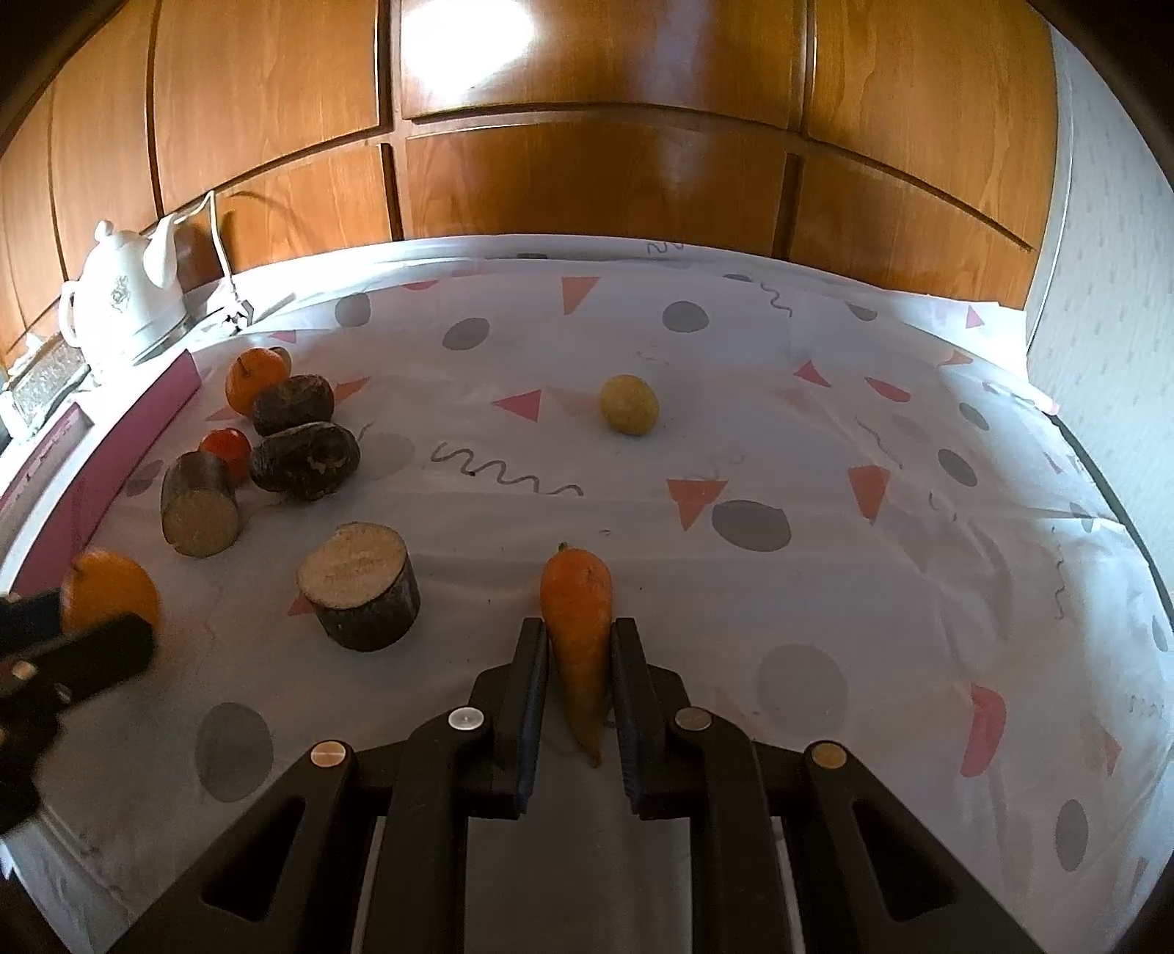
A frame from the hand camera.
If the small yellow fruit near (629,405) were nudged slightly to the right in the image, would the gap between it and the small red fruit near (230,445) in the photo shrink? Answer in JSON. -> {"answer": "no"}
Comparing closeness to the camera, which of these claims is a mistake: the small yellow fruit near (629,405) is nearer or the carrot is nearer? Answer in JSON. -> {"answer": "the small yellow fruit is nearer"}
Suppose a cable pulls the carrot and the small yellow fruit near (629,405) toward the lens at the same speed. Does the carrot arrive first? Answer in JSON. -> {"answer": "yes"}
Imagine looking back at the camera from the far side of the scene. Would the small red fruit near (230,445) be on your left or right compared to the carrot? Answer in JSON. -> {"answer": "right"}
